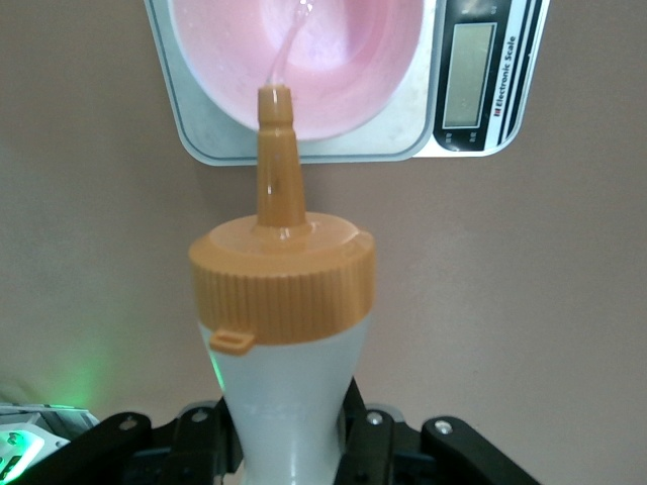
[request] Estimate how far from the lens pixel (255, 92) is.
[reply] approximately 19.9 centimetres
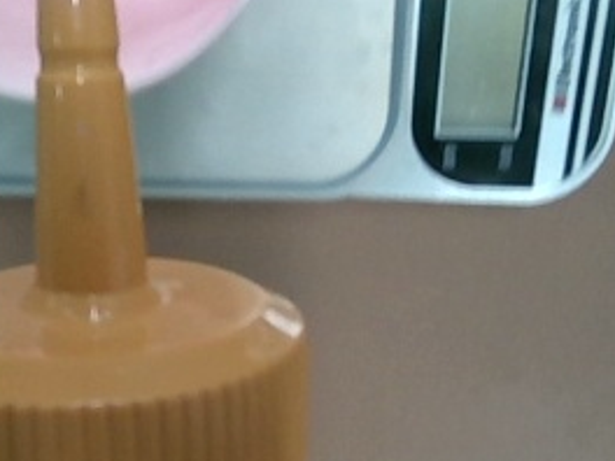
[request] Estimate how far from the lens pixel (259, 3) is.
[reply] approximately 22.4 centimetres
